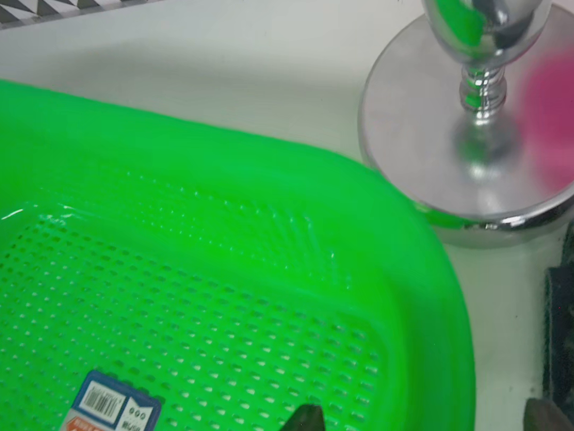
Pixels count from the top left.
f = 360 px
Question: For this image, determine the depth of the spot at pixel [42, 95].
Answer: About 182mm

Question: I want to know how far the spot at pixel [272, 11] is from the camera.
Answer: About 295mm

Question: how far apart the spot at pixel [254, 65] and the spot at pixel [313, 312]
Answer: About 182mm

Question: Which one is closer up, the spot at pixel [252, 176] or the spot at pixel [112, 279]?
Answer: The spot at pixel [252, 176]

Question: Checking: how far is the spot at pixel [313, 312] from my camera right now?
Answer: About 203mm

Question: From the spot at pixel [272, 11], how far is the spot at pixel [252, 176]?
Answer: About 201mm

Question: what is distance of the spot at pixel [133, 232] to the camera
Answer: About 261mm

